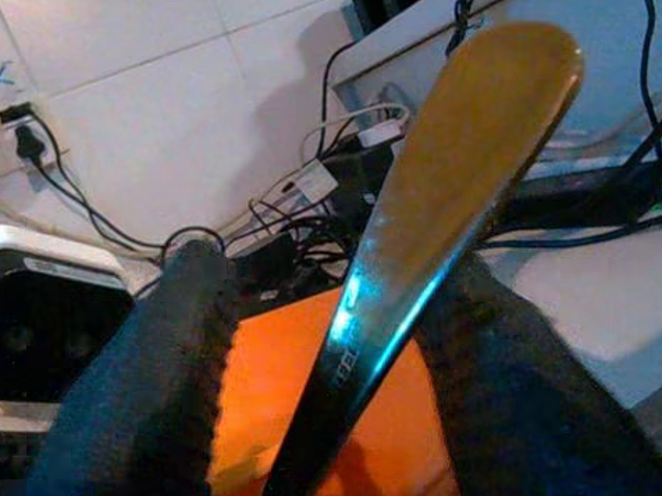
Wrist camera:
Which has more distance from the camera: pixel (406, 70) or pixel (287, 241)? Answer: pixel (406, 70)
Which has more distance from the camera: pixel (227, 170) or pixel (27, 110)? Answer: pixel (227, 170)
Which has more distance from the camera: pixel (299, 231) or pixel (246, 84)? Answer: pixel (246, 84)
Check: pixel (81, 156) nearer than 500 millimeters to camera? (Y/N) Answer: N.
